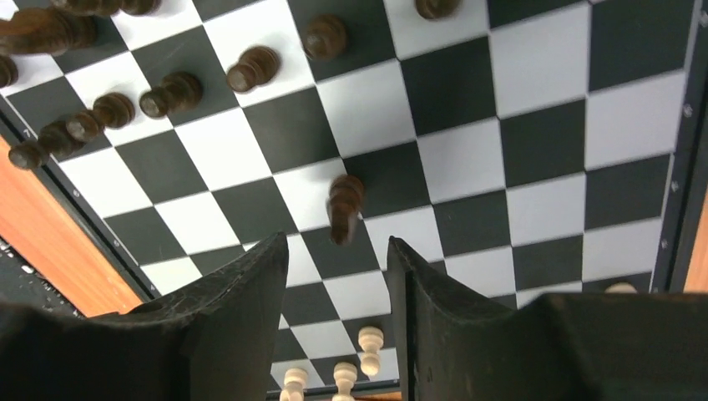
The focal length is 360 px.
Which side of the fingers is the board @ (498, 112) on, and how far over? Measure in meters. Reply in plain English.
I need to move sideways to line up with the board, and the move is 0.069 metres to the right.

side-to-side offset of the dark brown pawn @ (256, 67) from fingertips
Measure in meters. Reply in plain English.
The sideways correction needed to align the end effector with the dark brown pawn @ (256, 67) is 0.030 metres to the left.

Work out how far the board is from the camera's viewpoint. Measure in meters. Reply in plain English.
Looking through the camera, the board is about 0.152 metres away.

Let me know the depth of the dark brown pawn @ (256, 67). Measure in meters. Reply in plain English.
Along the camera's viewing axis, the dark brown pawn @ (256, 67) is 0.135 metres out.

